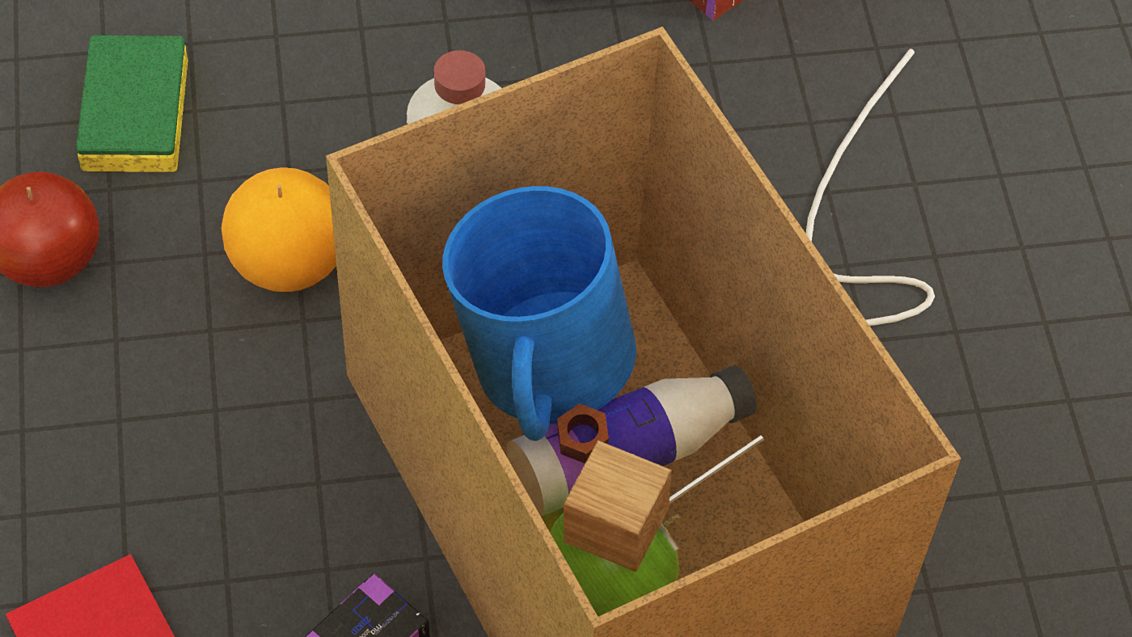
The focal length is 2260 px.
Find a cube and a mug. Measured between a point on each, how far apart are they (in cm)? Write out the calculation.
Cube: pixel (616, 505), depth ≈ 113.3 cm
Mug: pixel (534, 276), depth ≈ 125.4 cm
Offset across the image ≈ 12.5 cm
Depth offset = 125.4 − 113.3 = 12.1 cm
Total distance = √(offset across the image² + depth offset²) = √(12.5² + 12.1²) = 17.4 cm
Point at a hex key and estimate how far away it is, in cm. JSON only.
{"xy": [661, 526], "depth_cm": 118.4}
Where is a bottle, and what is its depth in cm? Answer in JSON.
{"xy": [638, 429], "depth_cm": 121.6}
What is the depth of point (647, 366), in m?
1.366
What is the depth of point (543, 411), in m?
1.192
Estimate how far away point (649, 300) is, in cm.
139.2
